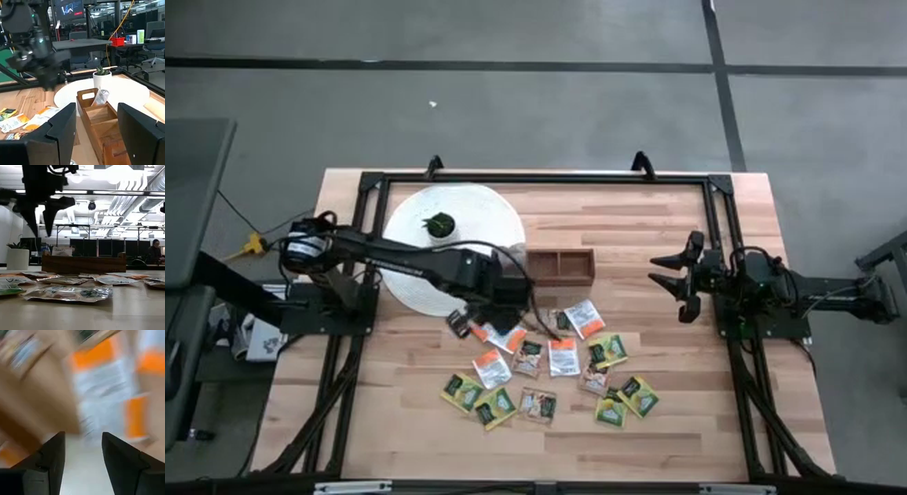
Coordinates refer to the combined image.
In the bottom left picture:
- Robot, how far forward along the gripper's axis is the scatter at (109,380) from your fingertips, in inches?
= 3.3
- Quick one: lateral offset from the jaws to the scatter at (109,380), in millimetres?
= right 33
